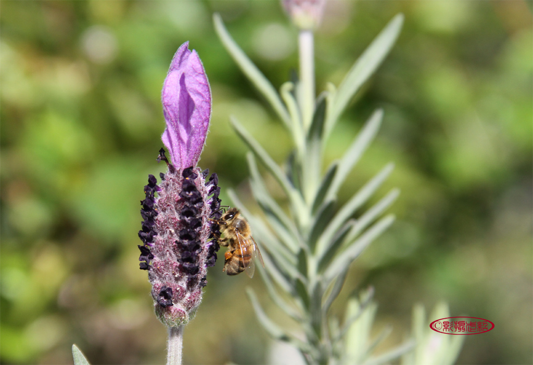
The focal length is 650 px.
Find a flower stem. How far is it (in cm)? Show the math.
Pixel: (306, 76)
Opposite edges: (306, 29), (307, 130)
Span in the image = sqrt((307 - 306)^2 + (130 - 29)^2) = 101 px
True span: about 2.1 cm
Distance from the camera = focal length * true span / span in the image = 650 * 2.1 / 101 = 13.5 cm
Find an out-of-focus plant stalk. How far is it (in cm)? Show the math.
Pixel: (307, 112)
Opposite edges: (306, 29), (309, 208)
Span in the image = sqrt((309 - 306)^2 + (208 - 29)^2) = 179 px
True span: about 3.8 cm
Distance from the camera = focal length * true span / span in the image = 650 * 3.8 / 179 = 13.8 cm
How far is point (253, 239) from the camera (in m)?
0.138
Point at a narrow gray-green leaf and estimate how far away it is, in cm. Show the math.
Pixel: (363, 69)
Opposite edges: (326, 135), (402, 15)
Span in the image = sqrt((402 - 326)^2 + (135 - 15)^2) = 142 px
True span: about 3.0 cm
Distance from the camera = focal length * true span / span in the image = 650 * 3.0 / 142 = 13.7 cm
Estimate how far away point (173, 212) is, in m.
0.104
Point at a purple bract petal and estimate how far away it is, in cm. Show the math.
Pixel: (185, 108)
Opposite edges: (184, 167), (186, 42)
Span in the image = sqrt((186 - 184)^2 + (167 - 42)^2) = 125 px
True span: about 2.0 cm
Distance from the camera = focal length * true span / span in the image = 650 * 2.0 / 125 = 10.4 cm
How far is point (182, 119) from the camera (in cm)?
10.6
